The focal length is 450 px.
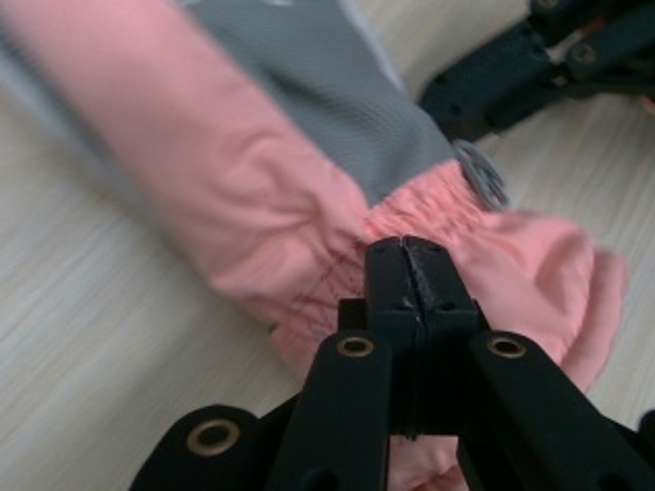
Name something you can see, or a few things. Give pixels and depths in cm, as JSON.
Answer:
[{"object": "gathered cuff", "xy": [442, 220], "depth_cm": 9.9}]

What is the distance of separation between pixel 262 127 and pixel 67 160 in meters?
0.082

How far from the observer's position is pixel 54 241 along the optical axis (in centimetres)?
13.5

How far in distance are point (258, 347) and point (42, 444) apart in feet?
0.194

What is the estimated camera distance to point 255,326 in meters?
0.140

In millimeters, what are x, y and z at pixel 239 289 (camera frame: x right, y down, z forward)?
(-19, 9, 100)

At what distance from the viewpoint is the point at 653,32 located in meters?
0.112

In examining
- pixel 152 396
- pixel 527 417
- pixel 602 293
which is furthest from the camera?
pixel 152 396

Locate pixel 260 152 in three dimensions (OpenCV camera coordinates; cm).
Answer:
(-1.4, -1.9, 9.4)

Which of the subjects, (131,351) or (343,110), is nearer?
(343,110)

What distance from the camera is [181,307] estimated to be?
0.450 feet

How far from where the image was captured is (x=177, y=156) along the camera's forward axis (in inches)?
4.24

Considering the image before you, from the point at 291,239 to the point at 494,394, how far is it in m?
0.053

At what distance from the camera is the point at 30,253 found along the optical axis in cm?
13.3

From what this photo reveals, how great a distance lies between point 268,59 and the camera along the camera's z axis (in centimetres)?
12.0

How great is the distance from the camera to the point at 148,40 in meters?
0.100

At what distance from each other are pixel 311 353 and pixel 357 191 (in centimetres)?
3.8

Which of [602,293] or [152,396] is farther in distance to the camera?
[152,396]
